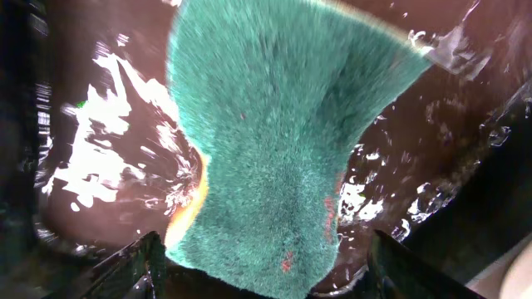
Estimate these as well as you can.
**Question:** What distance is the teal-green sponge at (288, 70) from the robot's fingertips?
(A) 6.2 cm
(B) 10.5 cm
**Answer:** A

